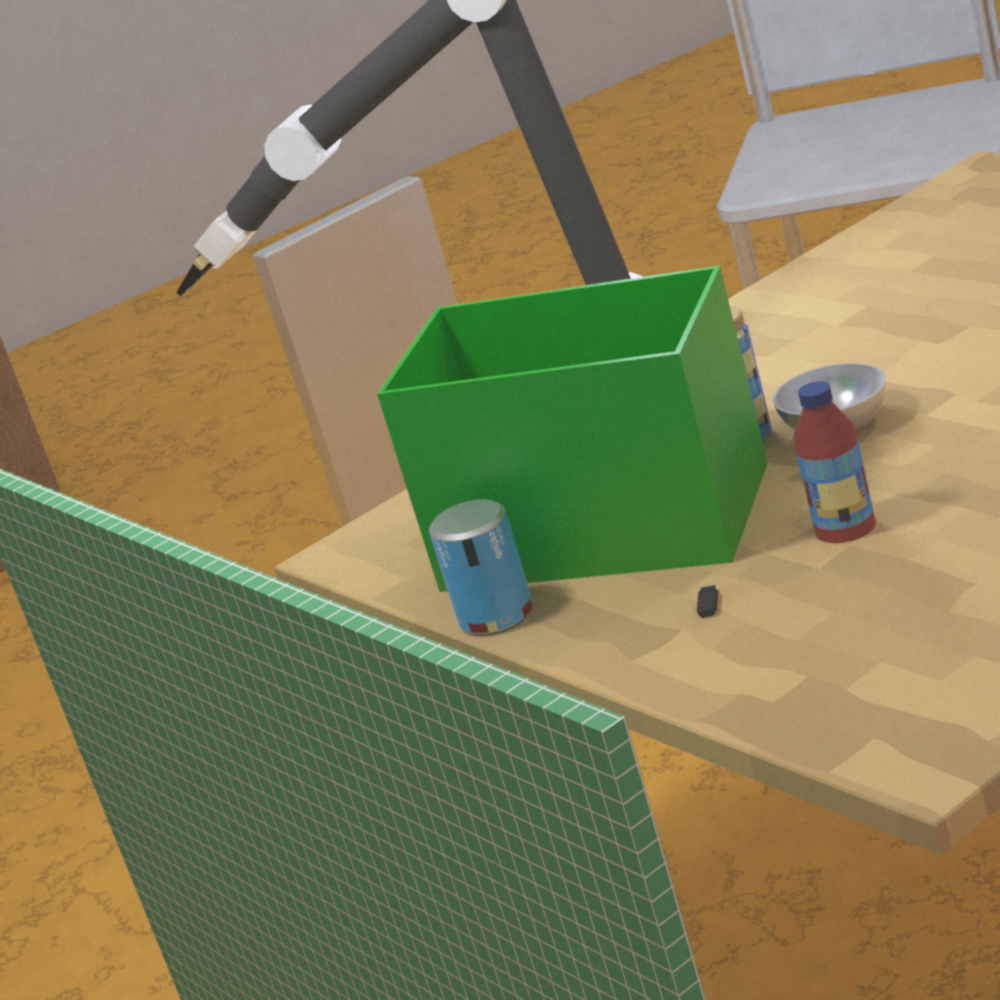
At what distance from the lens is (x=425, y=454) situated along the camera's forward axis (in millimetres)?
2212

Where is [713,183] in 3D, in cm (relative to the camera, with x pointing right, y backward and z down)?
(47.0, -509.7, -69.7)

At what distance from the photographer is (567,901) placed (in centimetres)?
164.5

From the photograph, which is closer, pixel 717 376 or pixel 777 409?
pixel 717 376

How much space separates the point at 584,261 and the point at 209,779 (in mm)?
738

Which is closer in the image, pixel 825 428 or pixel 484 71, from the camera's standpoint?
pixel 825 428

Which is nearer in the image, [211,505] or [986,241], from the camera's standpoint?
[986,241]

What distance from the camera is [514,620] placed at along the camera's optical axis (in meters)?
2.17

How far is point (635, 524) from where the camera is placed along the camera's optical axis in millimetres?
2188

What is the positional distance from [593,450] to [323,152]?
0.60m

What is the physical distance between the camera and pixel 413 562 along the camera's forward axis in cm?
236.0

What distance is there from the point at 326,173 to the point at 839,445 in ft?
12.08

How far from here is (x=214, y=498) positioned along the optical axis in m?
4.27

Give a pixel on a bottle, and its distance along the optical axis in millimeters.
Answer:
[831, 468], 2123 millimeters

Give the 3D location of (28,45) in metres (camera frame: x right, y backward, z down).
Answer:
(-1.059, -5.197, -1.021)

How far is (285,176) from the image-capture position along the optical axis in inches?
101.22

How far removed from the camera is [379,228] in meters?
3.64

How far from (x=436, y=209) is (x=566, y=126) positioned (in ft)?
9.94

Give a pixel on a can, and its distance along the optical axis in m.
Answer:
(481, 567), 2.144 m
